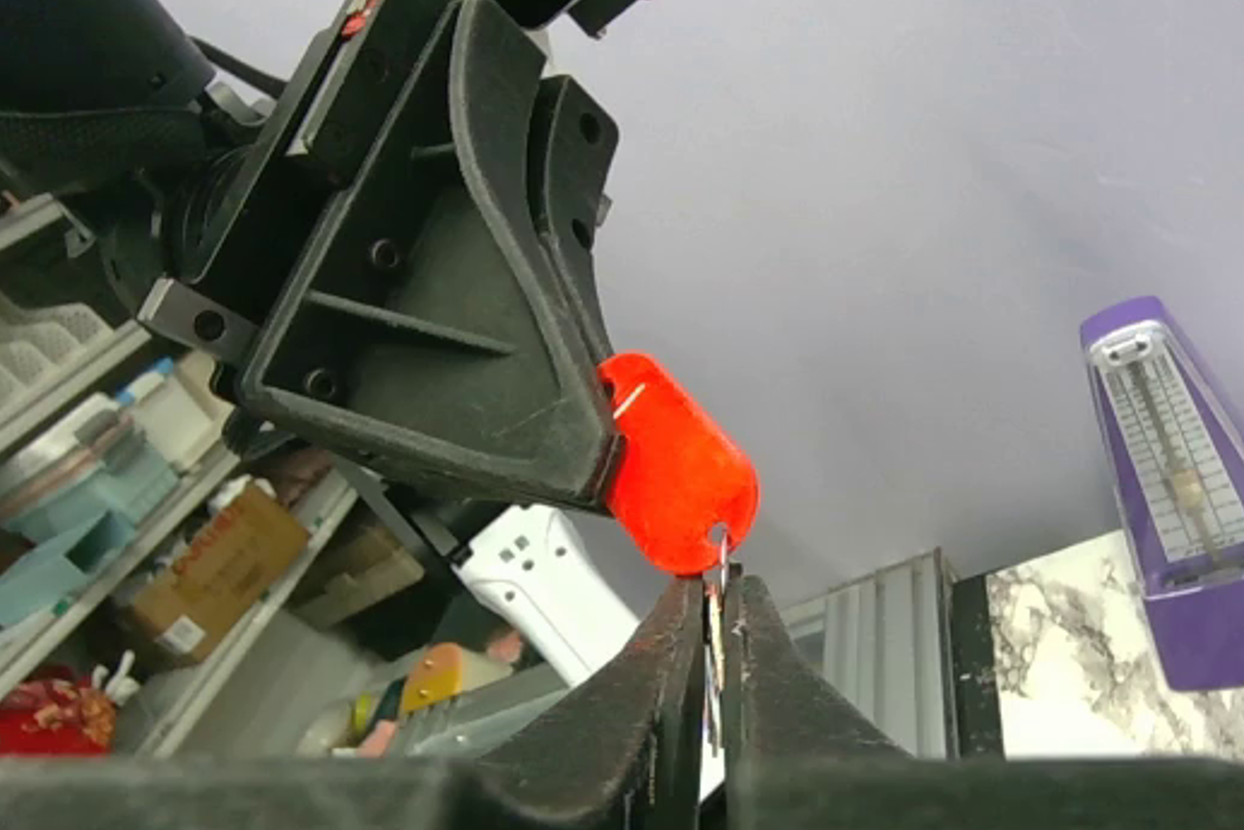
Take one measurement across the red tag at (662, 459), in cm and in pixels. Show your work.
Physical size ~ 2.2 cm
Edge pixels: (609, 508), (710, 418)
Size in pixels = sqrt((710 - 609)**2 + (508 - 418)**2) = 135 px
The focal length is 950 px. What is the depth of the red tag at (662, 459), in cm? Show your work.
Distance from the camera = focal length * physical size / size in pixels = 950 * 2.2 / 135 = 15.5 cm
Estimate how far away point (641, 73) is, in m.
0.524
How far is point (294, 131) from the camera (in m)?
0.194
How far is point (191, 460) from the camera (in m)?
2.127
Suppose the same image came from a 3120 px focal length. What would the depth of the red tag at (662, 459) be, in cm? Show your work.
Distance from the camera = focal length * physical size / size in pixels = 3120 * 2.2 / 135 = 50.8 cm
